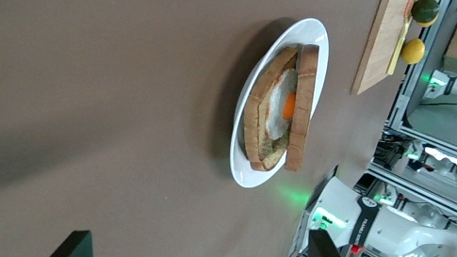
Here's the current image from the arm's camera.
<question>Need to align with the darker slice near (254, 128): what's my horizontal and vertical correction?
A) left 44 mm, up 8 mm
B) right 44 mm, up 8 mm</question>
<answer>B) right 44 mm, up 8 mm</answer>
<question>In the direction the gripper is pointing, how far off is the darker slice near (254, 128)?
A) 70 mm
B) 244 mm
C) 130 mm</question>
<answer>B) 244 mm</answer>
